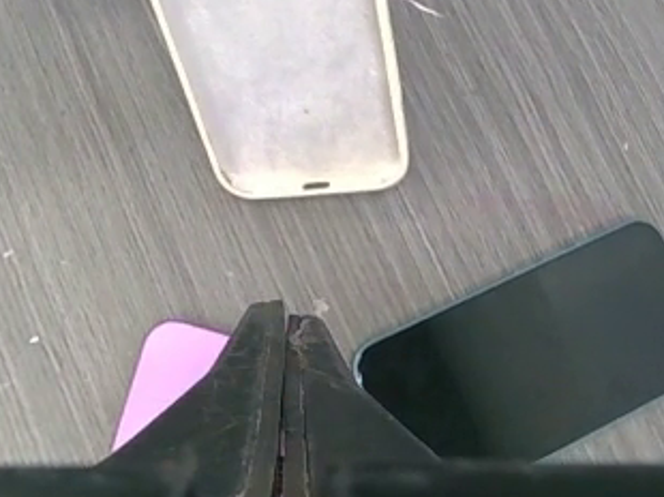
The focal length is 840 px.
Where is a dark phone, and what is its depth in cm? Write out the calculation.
Pixel: (568, 345)
Opposite edges: (501, 284), (575, 440)
Span in pixels = sqrt((575 - 501)**2 + (440 - 284)**2) = 173 px
True span ~ 6.8 cm
Distance from the camera = focal length * true span / span in pixels = 840 * 6.8 / 173 = 33.0 cm
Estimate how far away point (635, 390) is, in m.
0.34
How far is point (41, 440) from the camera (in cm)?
30.8
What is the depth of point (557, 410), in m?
0.33
